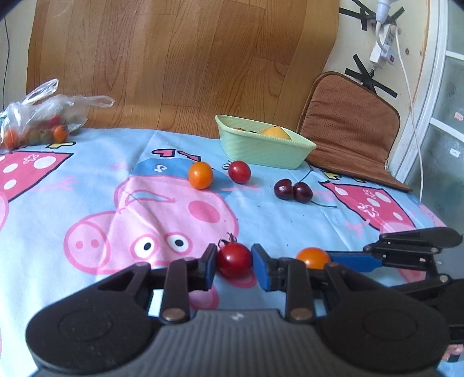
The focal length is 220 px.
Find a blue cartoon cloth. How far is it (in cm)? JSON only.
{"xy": [90, 206], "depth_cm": 17.5}
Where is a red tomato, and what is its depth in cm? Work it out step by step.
Pixel: (239, 170)
Endpoints: (239, 160), (239, 183)
Apparent span = 183 - 160 = 23 px
Real span ≈ 2.9 cm
Depth = focal length × real span / apparent span = 220 × 2.9 / 23 = 27.7 cm
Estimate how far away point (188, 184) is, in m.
0.249
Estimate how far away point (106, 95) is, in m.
0.354
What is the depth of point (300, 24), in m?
0.345
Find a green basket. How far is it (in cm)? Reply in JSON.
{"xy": [248, 147], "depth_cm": 33.1}
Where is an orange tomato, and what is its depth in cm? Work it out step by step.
Pixel: (200, 172)
Endpoints: (200, 161), (200, 189)
Apparent span = 189 - 161 = 28 px
Real span ≈ 3.2 cm
Depth = focal length × real span / apparent span = 220 × 3.2 / 28 = 25.1 cm
